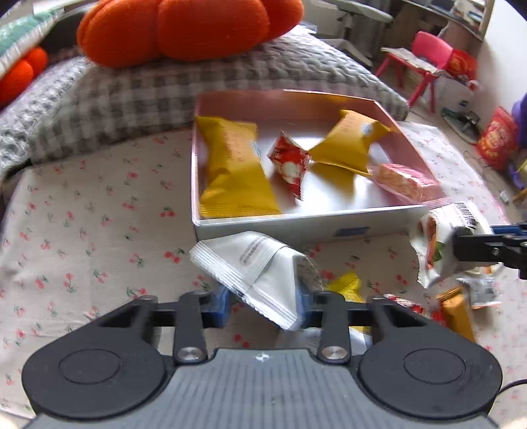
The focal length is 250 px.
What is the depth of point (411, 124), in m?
0.369
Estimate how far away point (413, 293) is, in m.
0.190
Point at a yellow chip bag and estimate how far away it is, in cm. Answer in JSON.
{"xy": [345, 148], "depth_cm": 23.8}
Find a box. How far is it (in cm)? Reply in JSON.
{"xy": [348, 194], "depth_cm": 24.9}
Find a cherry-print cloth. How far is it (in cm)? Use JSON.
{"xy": [97, 230], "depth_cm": 20.2}
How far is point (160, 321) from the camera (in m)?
0.087
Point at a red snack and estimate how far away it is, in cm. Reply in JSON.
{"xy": [288, 157], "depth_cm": 21.8}
